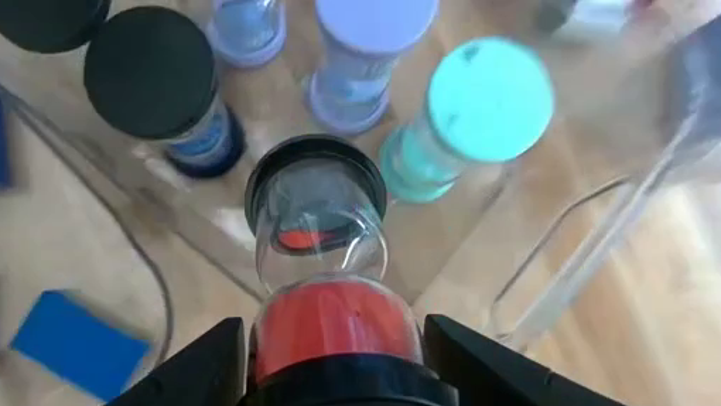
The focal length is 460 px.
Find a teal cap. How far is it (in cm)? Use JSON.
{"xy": [489, 89], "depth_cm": 16.0}
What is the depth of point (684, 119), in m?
0.25
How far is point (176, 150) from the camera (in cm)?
21.7
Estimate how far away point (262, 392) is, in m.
0.07
